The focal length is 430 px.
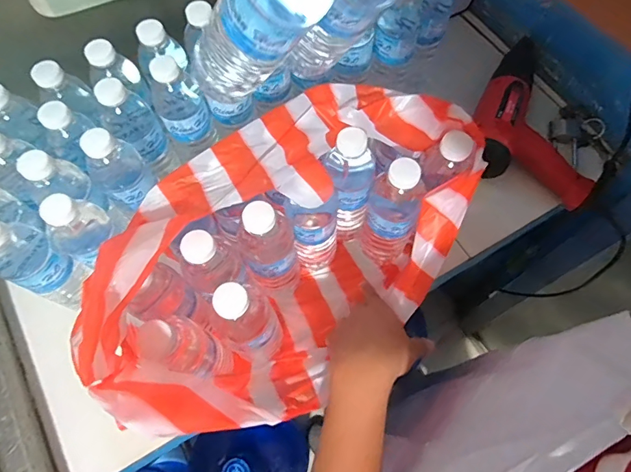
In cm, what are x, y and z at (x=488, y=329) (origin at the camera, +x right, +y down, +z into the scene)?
(55.1, 29.7, 136.8)

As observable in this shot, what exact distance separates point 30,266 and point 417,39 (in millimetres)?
567

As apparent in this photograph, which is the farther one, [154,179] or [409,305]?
[154,179]

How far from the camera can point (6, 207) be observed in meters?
0.472

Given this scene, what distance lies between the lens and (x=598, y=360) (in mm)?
274

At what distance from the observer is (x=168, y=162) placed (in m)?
0.633

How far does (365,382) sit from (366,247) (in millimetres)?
277

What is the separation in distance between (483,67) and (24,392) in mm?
846

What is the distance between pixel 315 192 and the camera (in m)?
0.416

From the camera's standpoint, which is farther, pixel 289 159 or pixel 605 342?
pixel 289 159

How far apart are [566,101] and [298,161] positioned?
54.0 centimetres

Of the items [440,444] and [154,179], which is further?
[154,179]

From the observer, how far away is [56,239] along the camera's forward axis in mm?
468

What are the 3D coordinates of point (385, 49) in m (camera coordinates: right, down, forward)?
(0.096, -0.257, 0.590)

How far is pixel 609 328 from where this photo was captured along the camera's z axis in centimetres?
29.1

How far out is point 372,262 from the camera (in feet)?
1.975

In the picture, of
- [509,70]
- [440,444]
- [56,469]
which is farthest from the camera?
[509,70]

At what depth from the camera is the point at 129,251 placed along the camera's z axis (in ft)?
1.110

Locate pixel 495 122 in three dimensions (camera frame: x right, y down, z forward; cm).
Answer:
(25.5, -16.2, 60.8)

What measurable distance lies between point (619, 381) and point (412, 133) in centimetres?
28.6

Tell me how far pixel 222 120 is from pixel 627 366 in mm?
493

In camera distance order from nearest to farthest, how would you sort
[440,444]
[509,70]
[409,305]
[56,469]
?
1. [440,444]
2. [409,305]
3. [56,469]
4. [509,70]

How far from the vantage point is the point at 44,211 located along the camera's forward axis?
411mm
